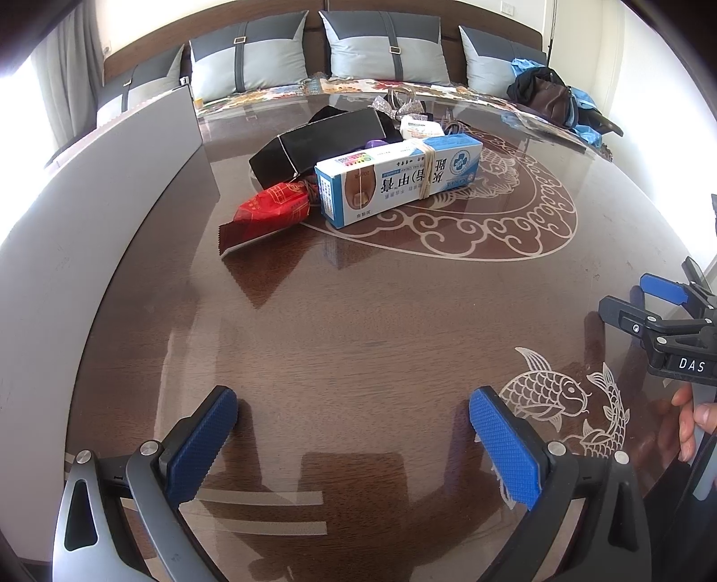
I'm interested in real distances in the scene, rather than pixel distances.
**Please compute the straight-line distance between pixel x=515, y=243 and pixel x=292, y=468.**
19.6 cm

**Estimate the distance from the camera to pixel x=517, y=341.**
12.7 cm

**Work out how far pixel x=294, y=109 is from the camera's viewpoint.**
36.3 cm

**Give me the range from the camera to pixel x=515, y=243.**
17.0 cm

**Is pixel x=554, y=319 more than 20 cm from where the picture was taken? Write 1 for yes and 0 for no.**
0

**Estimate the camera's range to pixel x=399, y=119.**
29.4 cm

